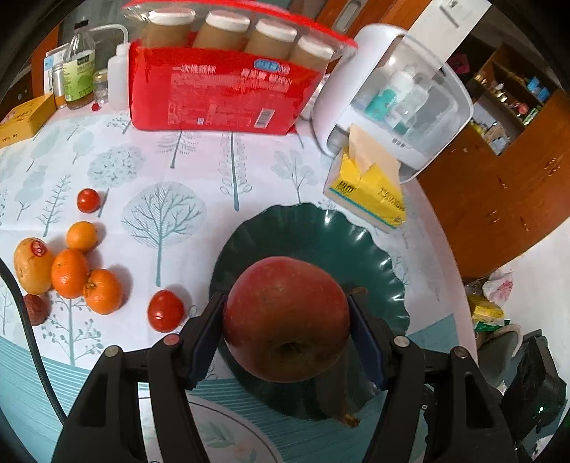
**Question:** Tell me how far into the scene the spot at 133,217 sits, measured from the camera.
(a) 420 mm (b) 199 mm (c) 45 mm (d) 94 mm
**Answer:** (b)

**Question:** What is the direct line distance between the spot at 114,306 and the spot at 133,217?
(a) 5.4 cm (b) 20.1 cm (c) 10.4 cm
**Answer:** (c)

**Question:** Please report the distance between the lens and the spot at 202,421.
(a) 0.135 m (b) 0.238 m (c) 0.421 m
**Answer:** (a)

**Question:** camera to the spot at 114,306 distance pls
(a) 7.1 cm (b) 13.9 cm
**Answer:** (b)

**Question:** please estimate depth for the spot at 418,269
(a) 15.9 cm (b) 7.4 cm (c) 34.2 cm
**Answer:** (c)

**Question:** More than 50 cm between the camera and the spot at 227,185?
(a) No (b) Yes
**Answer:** (a)

